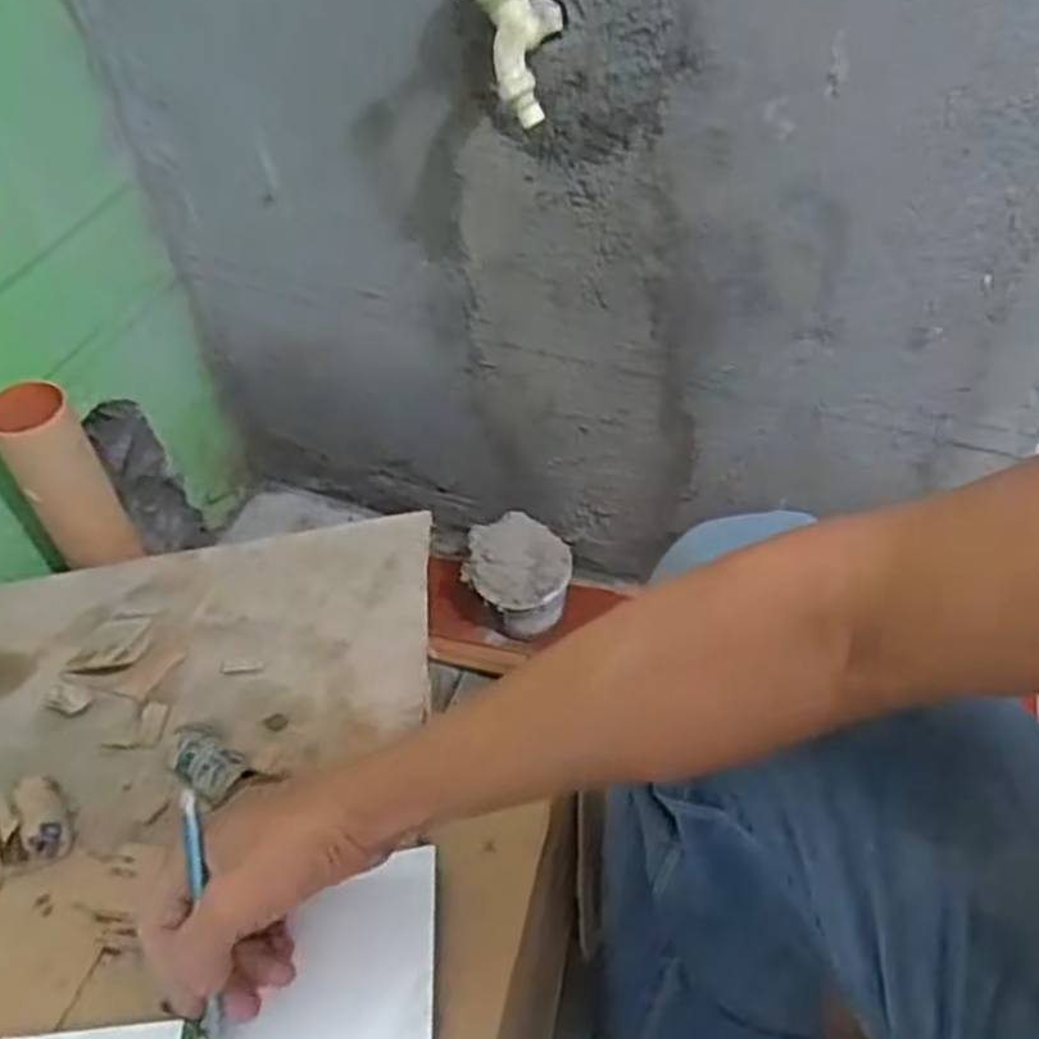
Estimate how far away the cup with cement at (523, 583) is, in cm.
93.5
